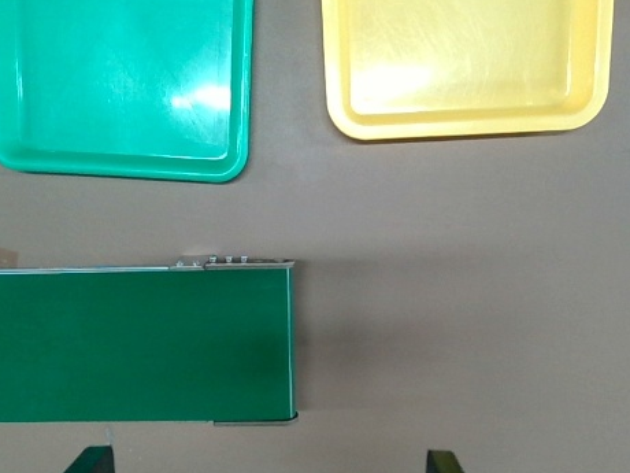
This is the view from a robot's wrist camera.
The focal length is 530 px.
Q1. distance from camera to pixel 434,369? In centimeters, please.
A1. 57.1

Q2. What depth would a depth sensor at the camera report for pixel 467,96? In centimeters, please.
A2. 53.4

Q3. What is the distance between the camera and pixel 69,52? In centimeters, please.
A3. 52.8

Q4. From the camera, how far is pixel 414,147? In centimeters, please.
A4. 54.1

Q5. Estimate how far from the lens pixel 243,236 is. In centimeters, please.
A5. 55.2

